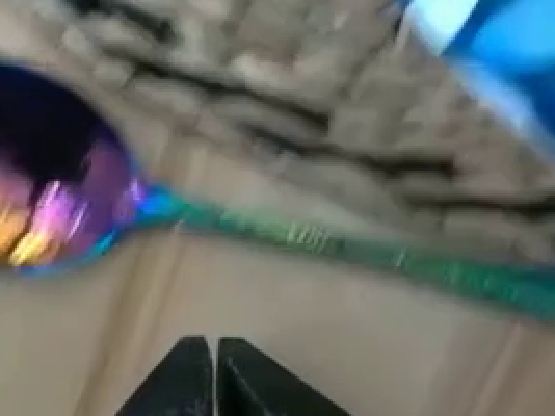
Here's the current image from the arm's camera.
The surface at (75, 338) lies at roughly 117mm from the camera.
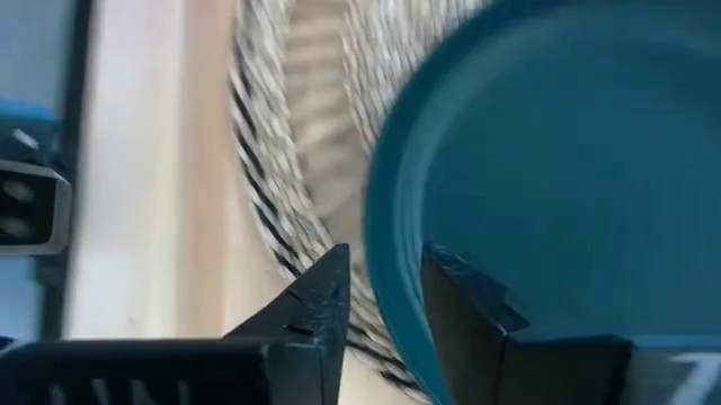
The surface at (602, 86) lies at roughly 166mm from the camera.
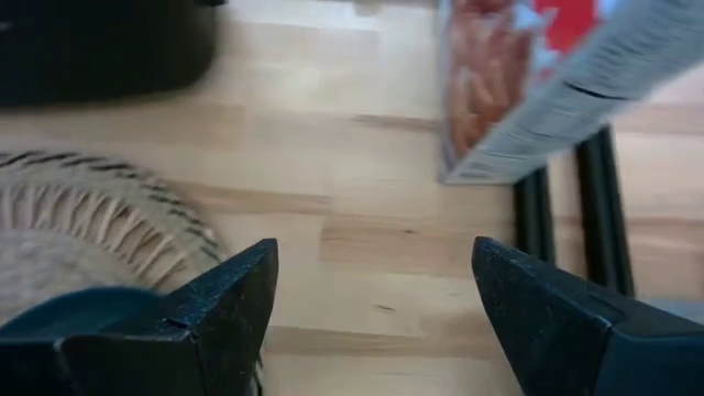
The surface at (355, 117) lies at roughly 306mm from the camera.
